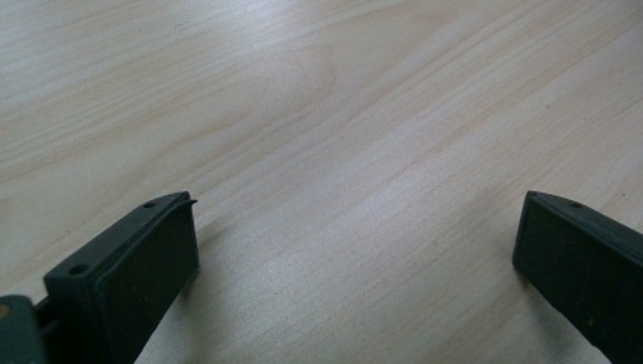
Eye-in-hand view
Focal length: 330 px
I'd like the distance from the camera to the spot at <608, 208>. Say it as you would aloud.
Ten centimetres
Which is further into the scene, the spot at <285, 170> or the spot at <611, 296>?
The spot at <285, 170>
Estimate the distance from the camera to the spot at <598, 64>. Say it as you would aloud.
Thirteen centimetres
